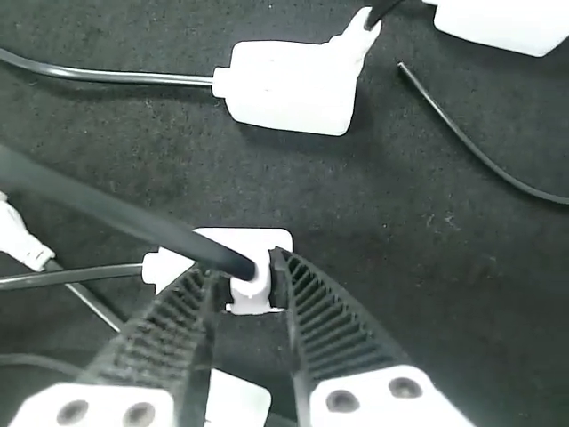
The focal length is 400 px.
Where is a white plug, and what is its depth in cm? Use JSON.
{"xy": [277, 84], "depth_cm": 15.1}
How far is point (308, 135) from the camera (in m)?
0.169
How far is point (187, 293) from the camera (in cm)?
10.6
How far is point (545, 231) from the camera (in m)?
0.157
